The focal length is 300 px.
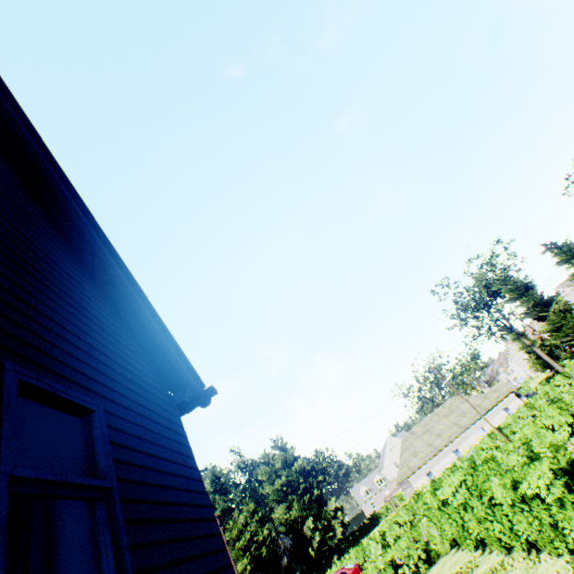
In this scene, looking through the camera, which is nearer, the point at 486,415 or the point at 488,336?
the point at 486,415

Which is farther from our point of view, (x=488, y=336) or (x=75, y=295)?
(x=488, y=336)

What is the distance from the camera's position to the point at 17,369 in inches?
82.0

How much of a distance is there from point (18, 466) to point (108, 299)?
289 cm

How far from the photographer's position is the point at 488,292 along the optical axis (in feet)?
173

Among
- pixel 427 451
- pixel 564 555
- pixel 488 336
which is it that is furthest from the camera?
pixel 488 336

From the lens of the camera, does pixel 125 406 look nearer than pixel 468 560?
Yes

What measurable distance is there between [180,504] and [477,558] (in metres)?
17.2

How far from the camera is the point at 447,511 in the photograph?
14576 millimetres

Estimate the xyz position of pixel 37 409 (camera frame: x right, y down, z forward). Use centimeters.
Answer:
(-429, 212, 503)

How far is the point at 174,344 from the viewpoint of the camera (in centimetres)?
494

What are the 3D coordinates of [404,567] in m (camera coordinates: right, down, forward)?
(6.55, 15.72, 16.41)

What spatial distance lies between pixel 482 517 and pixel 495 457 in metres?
7.76

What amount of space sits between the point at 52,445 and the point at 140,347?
201cm

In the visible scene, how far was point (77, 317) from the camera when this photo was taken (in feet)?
11.1

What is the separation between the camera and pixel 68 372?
8.69 ft

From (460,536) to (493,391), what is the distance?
131 feet

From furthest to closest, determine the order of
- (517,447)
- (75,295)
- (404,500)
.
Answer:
1. (404,500)
2. (517,447)
3. (75,295)

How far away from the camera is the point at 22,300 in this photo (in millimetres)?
2613

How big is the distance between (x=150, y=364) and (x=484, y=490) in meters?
13.3

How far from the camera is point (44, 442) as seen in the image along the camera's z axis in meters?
4.65

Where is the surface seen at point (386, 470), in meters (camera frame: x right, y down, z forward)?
(26.26, 48.73, 77.80)

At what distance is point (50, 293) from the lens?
3125 mm
